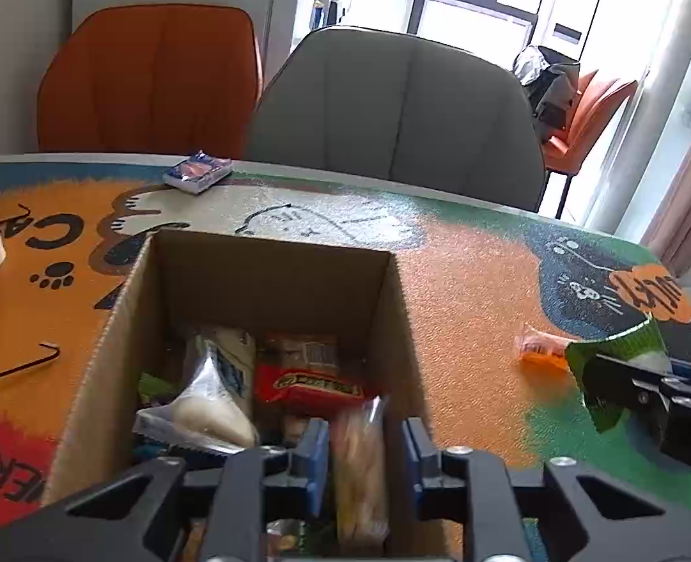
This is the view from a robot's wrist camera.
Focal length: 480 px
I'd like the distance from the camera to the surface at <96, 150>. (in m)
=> 0.857 metres
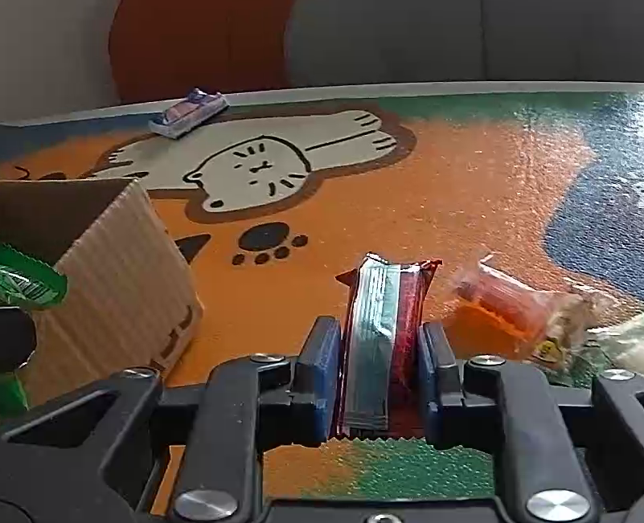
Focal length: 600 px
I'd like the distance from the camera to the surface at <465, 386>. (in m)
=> 0.102 metres
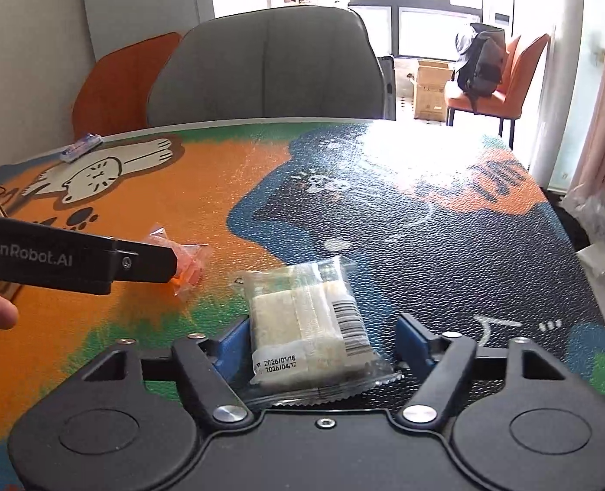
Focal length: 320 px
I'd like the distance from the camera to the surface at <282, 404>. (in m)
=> 0.114 metres
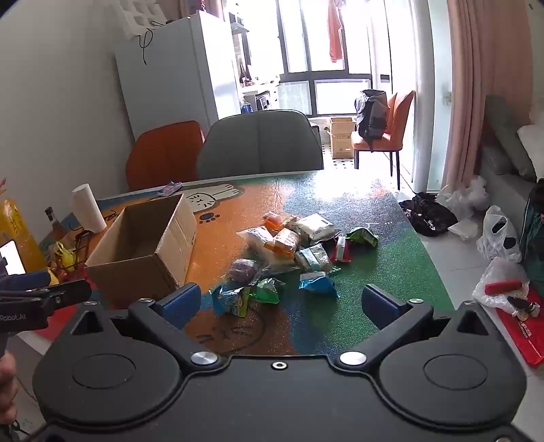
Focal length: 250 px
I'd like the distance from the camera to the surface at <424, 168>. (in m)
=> 1.833 metres
